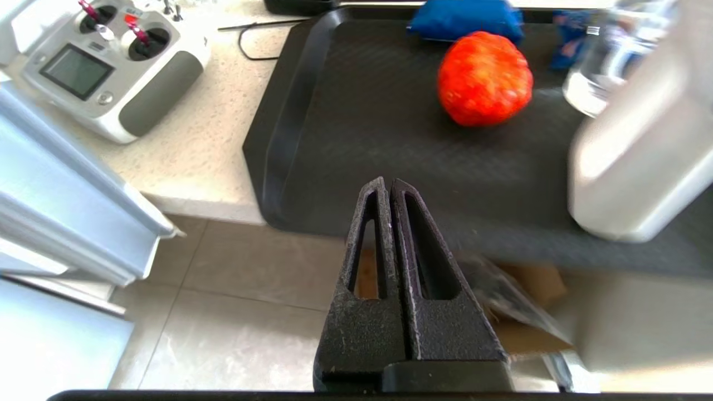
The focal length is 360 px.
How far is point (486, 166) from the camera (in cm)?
31.4
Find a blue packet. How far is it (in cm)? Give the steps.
Location: (447, 20)
Opposite edges: (414, 17), (522, 22)
Size in pixels = sqrt((522 - 414)^2 + (22 - 17)^2) = 108 px
Actual size: about 11.0 cm
Distance from the camera = focal length * actual size / size in pixels = 360 * 11.0 / 108 = 36.7 cm
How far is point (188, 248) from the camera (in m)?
1.277
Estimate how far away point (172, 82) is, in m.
0.382
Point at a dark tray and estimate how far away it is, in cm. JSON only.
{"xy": [352, 124], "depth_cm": 35.6}
